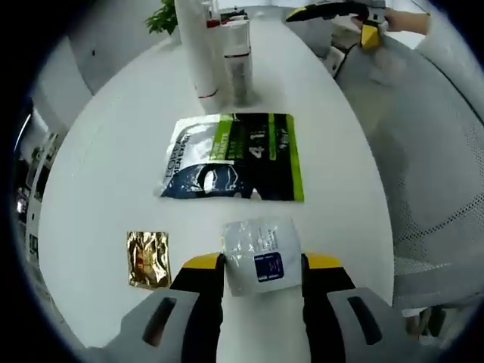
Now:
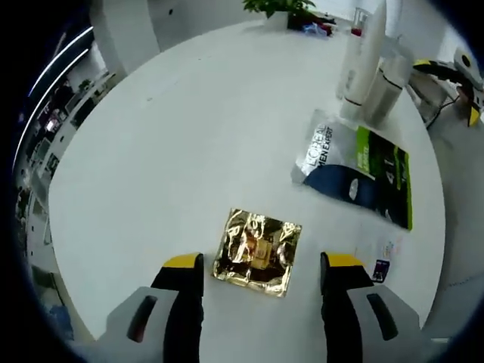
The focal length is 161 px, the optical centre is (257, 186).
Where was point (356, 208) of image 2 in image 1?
[212, 200]
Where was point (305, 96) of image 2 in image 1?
[176, 110]
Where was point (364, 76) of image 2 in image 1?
[197, 69]
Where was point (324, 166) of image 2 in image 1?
[178, 173]
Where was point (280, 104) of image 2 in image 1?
[153, 129]
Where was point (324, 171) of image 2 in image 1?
[178, 177]
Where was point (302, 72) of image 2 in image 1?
[181, 84]
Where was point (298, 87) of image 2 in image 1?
[172, 103]
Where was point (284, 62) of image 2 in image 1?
[170, 80]
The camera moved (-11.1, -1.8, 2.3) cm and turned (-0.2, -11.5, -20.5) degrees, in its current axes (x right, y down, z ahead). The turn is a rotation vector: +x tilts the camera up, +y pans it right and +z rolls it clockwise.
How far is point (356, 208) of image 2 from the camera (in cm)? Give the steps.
Match in image 1: (212, 200)
Lens distortion: too large to triangulate
Depth ≈ 13.3 cm
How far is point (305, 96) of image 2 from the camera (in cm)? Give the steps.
Match in image 1: (176, 110)
Lens distortion: too large to triangulate
Depth ≈ 21.1 cm
